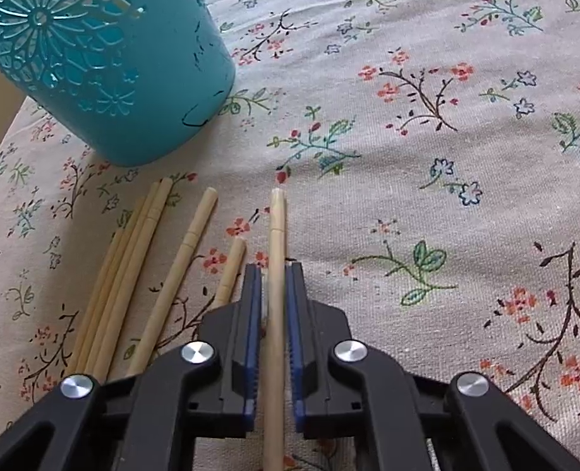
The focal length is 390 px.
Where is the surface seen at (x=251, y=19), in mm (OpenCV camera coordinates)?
(-26, -147, 235)

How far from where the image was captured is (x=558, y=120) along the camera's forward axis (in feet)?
0.394

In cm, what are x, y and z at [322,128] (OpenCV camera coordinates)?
(1.4, -4.6, 16.4)

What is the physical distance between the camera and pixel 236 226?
156 millimetres

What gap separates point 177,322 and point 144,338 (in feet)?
0.048

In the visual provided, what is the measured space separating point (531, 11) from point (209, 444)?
0.789ft

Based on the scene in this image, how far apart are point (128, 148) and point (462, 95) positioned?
16.5 centimetres

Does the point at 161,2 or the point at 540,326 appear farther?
the point at 161,2

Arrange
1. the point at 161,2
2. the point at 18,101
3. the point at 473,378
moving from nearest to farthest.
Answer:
the point at 473,378, the point at 161,2, the point at 18,101

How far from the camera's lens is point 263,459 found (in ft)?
0.348

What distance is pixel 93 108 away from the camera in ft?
0.519

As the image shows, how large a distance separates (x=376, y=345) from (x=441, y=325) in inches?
0.79

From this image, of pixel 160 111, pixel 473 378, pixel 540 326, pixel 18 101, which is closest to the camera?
pixel 473 378

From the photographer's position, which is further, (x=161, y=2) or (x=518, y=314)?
(x=161, y=2)

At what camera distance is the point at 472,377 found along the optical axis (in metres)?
0.073

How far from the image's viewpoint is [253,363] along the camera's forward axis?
0.266 ft

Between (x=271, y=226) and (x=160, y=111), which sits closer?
(x=271, y=226)

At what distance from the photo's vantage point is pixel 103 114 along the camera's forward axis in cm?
16.3

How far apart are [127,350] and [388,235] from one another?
0.365 ft

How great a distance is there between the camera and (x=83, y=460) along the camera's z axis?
54 mm

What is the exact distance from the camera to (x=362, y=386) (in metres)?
0.076

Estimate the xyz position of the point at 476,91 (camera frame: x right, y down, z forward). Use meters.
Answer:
(0.080, -0.058, 0.142)

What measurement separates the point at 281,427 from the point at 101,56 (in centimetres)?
15.7
